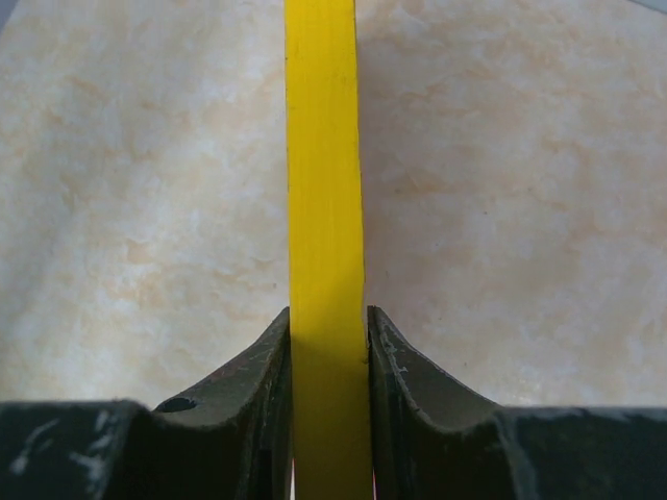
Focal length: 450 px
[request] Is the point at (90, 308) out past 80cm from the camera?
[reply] no
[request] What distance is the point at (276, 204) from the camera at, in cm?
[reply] The camera is separated from the point at (276, 204) by 47.6cm.
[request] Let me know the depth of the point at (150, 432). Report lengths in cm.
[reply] The point at (150, 432) has a depth from the camera of 3.9cm.
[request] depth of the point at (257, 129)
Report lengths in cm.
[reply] The z-distance from the camera to the point at (257, 129) is 48.9cm.
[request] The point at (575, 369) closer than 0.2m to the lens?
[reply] no
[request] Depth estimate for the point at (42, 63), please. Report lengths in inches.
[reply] The range from the camera to the point at (42, 63) is 22.2in.
